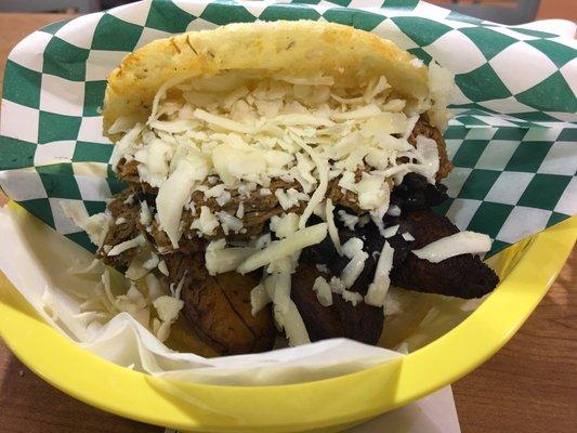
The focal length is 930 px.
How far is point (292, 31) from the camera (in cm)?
29.0
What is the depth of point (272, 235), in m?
0.297
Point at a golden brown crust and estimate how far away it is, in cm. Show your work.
Position in the image: (262, 60)
Edge pixels: (109, 76), (424, 66)
Span in pixels = √((424 − 109)² + (76 − 66)²) = 315 px
Physical span ≈ 10.0 cm
Distance = focal length × physical span ÷ span in pixels = 930 × 10.0 ÷ 315 = 29.5 cm
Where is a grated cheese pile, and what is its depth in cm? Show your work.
Position in the image: (270, 146)
Edge pixels: (114, 153), (432, 140)
Span in pixels = √((432 − 114)² + (153 − 140)²) = 318 px
Physical span ≈ 10.3 cm
Distance = focal length × physical span ÷ span in pixels = 930 × 10.3 ÷ 318 = 30.1 cm
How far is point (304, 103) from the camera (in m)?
0.310
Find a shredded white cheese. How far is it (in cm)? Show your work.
Position in the image: (285, 247)
Edge pixels: (236, 270), (326, 227)
Span in pixels = √((326 − 236)² + (270 − 227)²) = 100 px
Physical span ≈ 3.1 cm
Distance = focal length × physical span ÷ span in pixels = 930 × 3.1 ÷ 100 = 28.8 cm
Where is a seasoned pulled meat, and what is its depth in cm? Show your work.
Position in the image: (264, 201)
Edge pixels: (154, 227), (449, 162)
Span in pixels = √((449 − 154)² + (227 − 162)²) = 302 px
Physical span ≈ 9.5 cm
Distance = focal length × physical span ÷ span in pixels = 930 × 9.5 ÷ 302 = 29.3 cm
